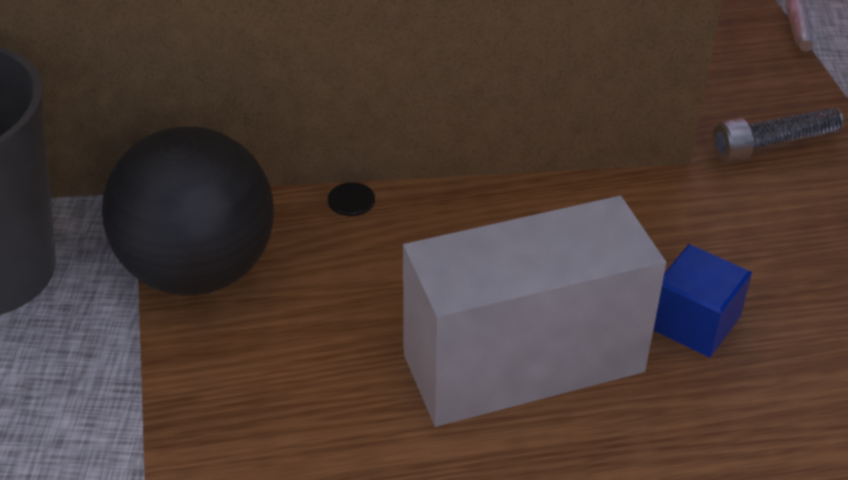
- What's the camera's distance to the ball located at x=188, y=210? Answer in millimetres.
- It's roughly 458 millimeters from the lens.
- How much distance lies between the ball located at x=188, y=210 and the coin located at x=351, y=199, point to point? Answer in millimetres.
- Estimated: 102 millimeters.
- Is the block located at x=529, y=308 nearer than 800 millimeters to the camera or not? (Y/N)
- Y
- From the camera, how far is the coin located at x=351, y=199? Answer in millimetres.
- I'd estimate 544 millimeters.
